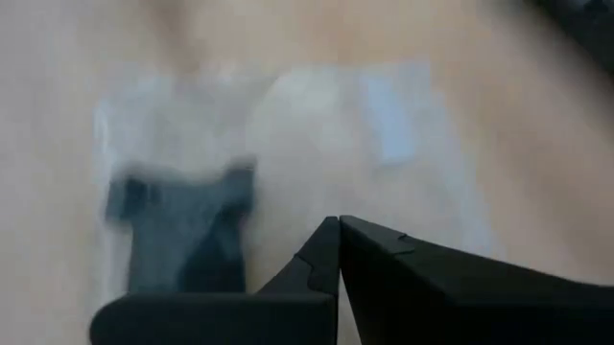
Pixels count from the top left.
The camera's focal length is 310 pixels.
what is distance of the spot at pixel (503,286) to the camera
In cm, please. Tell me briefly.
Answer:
Somewhere near 4.2 cm.
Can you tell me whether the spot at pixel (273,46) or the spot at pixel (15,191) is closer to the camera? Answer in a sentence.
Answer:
That would be the spot at pixel (15,191).
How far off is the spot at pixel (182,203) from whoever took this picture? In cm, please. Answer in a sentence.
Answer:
The spot at pixel (182,203) sits about 13.3 cm away.
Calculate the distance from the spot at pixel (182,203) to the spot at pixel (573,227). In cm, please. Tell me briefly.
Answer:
Just about 17.5 cm.
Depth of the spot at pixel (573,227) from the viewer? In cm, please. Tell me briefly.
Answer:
Looks like 14.0 cm.
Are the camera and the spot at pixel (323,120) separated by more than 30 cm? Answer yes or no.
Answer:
no
